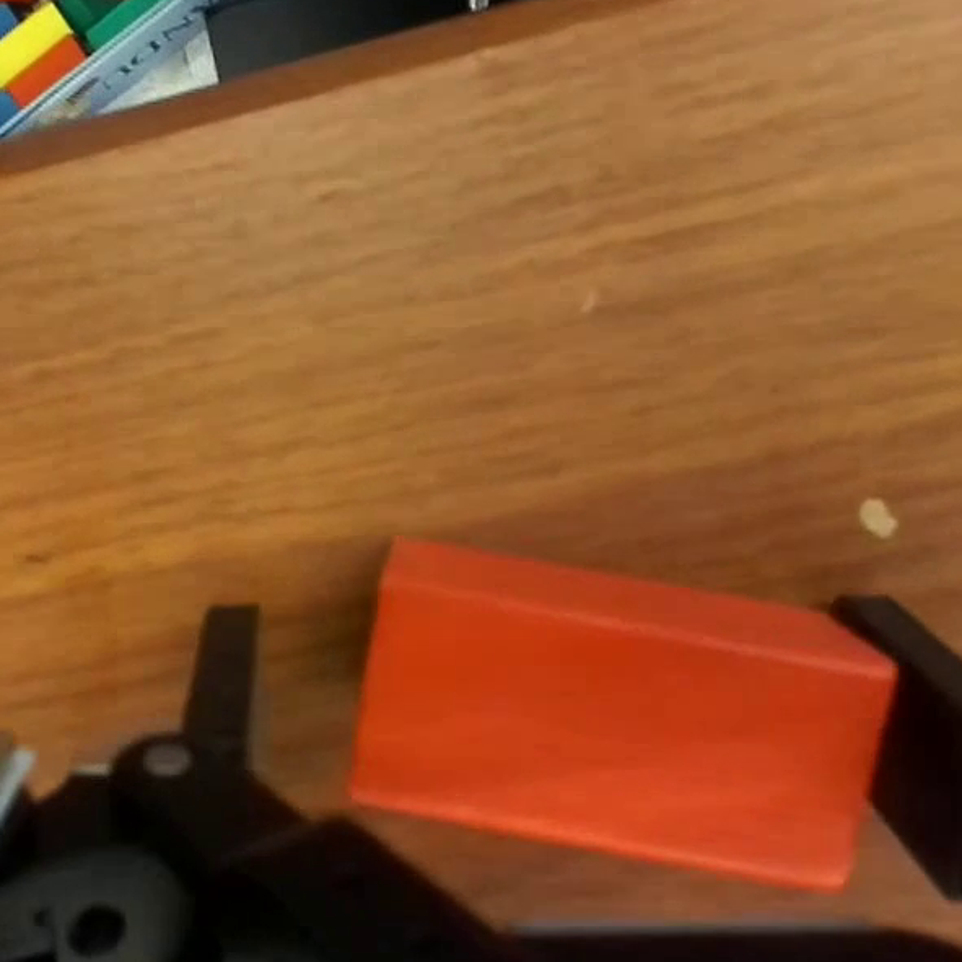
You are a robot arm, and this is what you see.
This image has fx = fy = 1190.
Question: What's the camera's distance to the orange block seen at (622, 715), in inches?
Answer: 5.7

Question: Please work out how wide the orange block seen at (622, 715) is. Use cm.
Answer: 3.4

